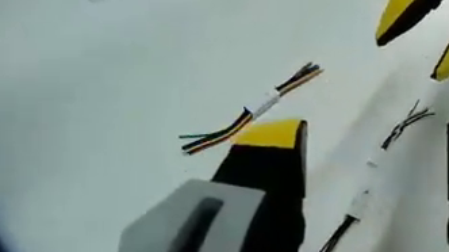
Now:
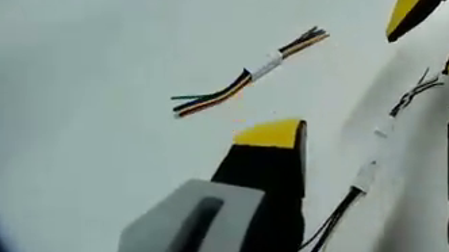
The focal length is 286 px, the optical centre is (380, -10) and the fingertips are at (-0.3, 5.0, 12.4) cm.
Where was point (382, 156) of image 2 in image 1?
[374, 185]
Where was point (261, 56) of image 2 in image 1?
[260, 94]
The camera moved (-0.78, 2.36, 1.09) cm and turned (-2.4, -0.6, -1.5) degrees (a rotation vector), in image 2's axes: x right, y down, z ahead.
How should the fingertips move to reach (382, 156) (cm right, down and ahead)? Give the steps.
Match in image 1: (374, 185)
Lens distortion: too large to triangulate
Estimated depth ≈ 16.8 cm
Right of the camera ≈ 0.1 cm
Down from the camera ≈ 11.0 cm
Offset = (right, down, depth) - fingertips = (0.1, 11.0, 16.8) - (-0.3, 5.0, 12.4) = (0.4, 6.0, 4.4) cm
Is that point where the fingertips would close? no
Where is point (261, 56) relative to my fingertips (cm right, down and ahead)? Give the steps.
Match in image 1: (260, 94)
Lens distortion: too large to triangulate
Estimated depth ≈ 21.3 cm
Right of the camera ≈ -9.6 cm
Down from the camera ≈ 5.3 cm
Offset = (right, down, depth) - fingertips = (-9.6, 5.3, 21.3) - (-0.3, 5.0, 12.4) = (-9.3, 0.3, 8.9) cm
Is that point where the fingertips would close? no
